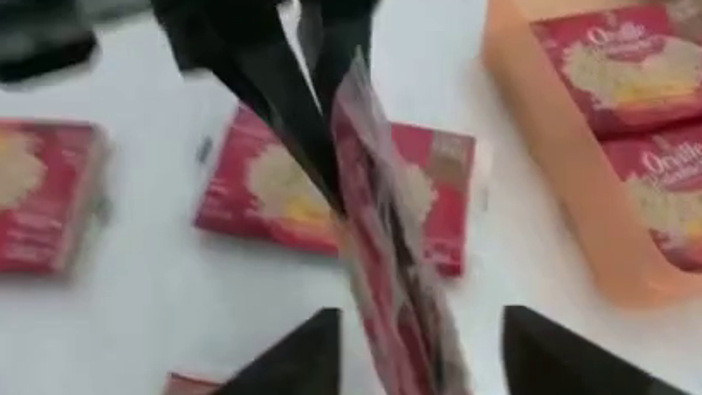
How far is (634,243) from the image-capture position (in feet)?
0.94

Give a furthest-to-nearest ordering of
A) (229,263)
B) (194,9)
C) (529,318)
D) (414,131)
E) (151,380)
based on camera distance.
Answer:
(414,131)
(229,263)
(151,380)
(194,9)
(529,318)

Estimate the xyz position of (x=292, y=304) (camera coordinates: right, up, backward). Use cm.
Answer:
(-3.2, -6.1, -30.9)

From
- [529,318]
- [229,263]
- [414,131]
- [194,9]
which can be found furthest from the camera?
[414,131]

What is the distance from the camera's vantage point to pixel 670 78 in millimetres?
394

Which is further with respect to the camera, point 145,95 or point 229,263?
point 145,95

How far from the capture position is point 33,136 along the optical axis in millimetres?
341

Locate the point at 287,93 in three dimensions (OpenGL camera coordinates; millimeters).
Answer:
(-18, 30, -164)

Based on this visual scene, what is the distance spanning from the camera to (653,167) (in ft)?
1.21

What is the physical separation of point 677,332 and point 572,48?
0.20 m

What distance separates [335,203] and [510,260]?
197 mm

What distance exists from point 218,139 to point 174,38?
0.674ft

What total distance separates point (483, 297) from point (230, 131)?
186mm

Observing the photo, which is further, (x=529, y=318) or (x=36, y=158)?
(x=36, y=158)

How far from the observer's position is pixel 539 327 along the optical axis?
91 mm

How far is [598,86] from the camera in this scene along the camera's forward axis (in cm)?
38.3

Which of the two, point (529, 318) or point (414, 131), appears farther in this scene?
point (414, 131)

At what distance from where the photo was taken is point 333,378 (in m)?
0.09

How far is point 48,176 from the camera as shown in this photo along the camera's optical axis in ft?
1.07

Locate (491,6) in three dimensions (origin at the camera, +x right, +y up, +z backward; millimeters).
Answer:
(100, 135, -398)

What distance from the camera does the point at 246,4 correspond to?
6.11 inches

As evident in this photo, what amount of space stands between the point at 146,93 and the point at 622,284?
32.5 centimetres

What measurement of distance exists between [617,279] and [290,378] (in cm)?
28.7
